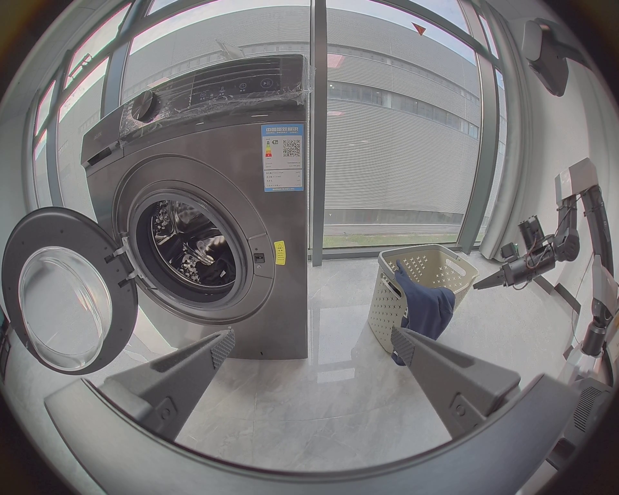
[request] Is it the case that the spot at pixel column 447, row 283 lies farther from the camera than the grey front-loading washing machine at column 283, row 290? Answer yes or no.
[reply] Yes
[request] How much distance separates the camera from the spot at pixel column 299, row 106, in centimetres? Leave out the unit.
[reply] 21.0
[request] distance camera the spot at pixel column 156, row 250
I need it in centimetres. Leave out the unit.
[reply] 38.8
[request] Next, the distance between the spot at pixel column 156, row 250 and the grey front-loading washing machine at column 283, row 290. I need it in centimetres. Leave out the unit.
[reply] 40.1
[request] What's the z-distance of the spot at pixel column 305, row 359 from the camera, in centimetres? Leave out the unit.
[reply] 56.6
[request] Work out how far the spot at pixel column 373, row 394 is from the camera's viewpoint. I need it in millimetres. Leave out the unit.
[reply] 430
